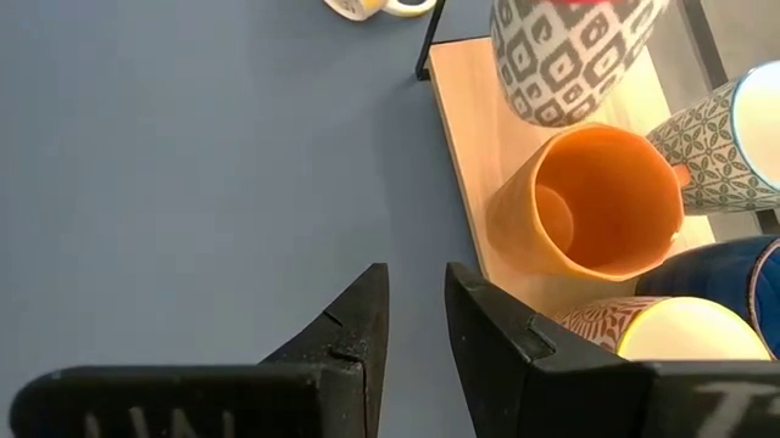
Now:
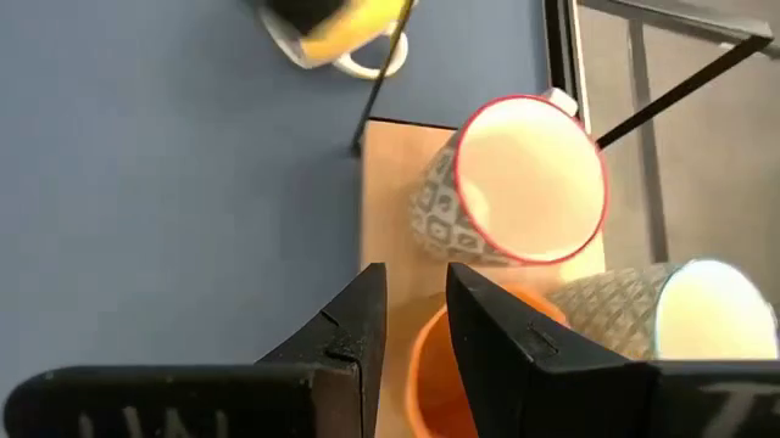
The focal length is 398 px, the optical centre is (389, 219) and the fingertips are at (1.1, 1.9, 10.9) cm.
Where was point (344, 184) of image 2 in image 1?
[419, 110]
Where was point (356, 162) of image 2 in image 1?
[427, 85]
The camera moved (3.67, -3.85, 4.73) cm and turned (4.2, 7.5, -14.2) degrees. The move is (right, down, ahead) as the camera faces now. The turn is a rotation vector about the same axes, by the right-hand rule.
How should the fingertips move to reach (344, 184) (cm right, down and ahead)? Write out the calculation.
Match in image 1: (419, 110)
Lens distortion: small
With the camera's turn undone = (419, 110) rotated by (-4.2, -7.5, 14.2) degrees = (389, 145)
Parallax in x = 389 - 344 = 45 px
Pixels from centre = 389 - 389 = 0 px
Depth = (focal length * move right - pixels from centre * move ahead) / parallax = (398 * 3.67 - 0 * 4.73) / 45 = (1460.66 - 0) / 45 = 1460.66 / 45 = 32.5 cm
Right of the camera = (x - centre x) * depth / focal length = (344 - 389) * 32.5 / 398 = -3.7 cm
Down from the camera = (y - centre y) * depth / focal length = (184 - 219) * 32.5 / 398 = -2.9 cm
Offset = (right, down, depth) - fingertips = (-3.7, -2.9, 32.5) - (1.1, 1.9, 10.9) = (-4.8, -4.8, 21.6) cm
Would the fingertips close on that exact spot? no
